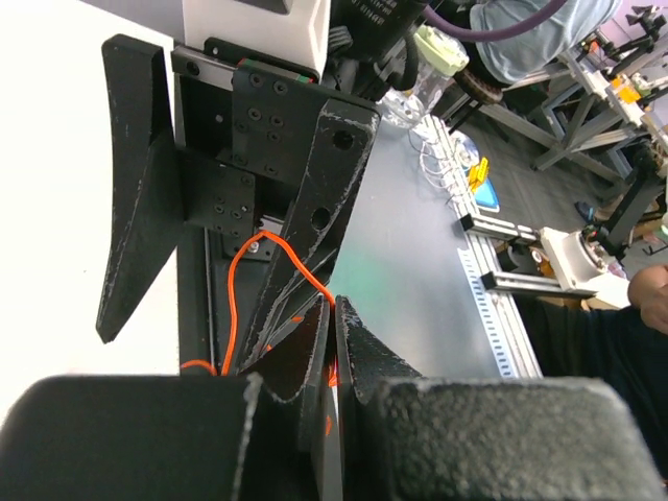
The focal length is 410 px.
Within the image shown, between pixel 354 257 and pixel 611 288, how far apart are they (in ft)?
2.870

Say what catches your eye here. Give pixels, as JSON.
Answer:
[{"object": "orange cable", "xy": [296, 261]}]

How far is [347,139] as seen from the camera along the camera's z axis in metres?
0.161

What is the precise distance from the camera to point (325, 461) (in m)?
0.419

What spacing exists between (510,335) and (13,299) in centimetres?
71.8

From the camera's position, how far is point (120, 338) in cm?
36.7

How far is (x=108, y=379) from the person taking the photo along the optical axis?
3.4cm

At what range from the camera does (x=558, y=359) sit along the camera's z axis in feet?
3.175

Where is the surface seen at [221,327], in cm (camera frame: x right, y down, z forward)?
(-12.0, 7.4, 42.9)

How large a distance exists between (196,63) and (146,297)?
0.288 meters

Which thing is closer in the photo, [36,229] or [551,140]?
[36,229]

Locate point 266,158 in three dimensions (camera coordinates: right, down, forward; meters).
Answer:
(-0.032, -0.045, 0.189)

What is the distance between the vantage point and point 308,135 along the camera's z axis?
6.92 inches

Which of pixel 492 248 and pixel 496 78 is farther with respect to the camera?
pixel 496 78

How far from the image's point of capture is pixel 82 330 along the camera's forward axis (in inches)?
13.90

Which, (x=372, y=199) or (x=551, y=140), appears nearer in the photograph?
(x=372, y=199)

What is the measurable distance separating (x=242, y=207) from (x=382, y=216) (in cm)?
47.7

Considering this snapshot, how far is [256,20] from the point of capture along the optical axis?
0.157 m
